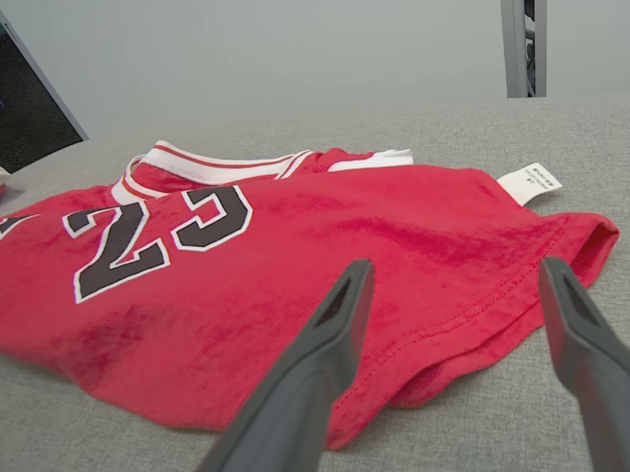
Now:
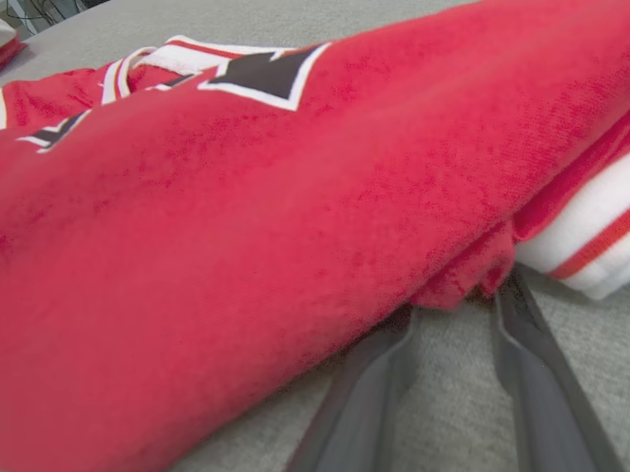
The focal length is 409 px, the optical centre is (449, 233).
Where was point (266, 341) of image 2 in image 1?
[266, 256]
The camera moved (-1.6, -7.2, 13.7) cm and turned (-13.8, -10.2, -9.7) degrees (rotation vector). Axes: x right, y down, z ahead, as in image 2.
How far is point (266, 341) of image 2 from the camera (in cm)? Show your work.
In image 1: (266, 256)
Lens distortion: small
With the camera's turn undone = (266, 256) rotated by (13.8, 10.2, 9.7) degrees = (352, 134)
Disparity in y = 134 − 341 = -207 px
Pixels from centre = 134 − 233 = -99 px
Depth = (focal length × move down − pixels from centre × move ahead) ÷ disparity = (409 × (-7.2) − (-99) × 13.7) ÷ (-207) = (-2944.8 − (-1356.3)) ÷ (-207) = -1588.5 ÷ (-207) = 7.7 cm
